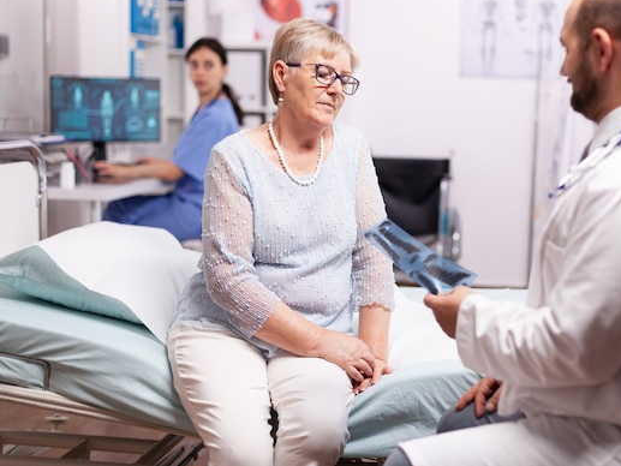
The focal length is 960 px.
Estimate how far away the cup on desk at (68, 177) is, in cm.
393.4
